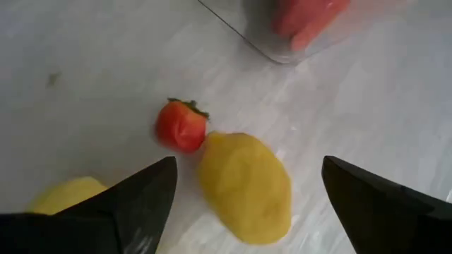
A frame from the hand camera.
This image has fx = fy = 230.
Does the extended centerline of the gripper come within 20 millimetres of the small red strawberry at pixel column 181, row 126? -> No.
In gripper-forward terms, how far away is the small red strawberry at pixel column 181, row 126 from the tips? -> 23 millimetres.
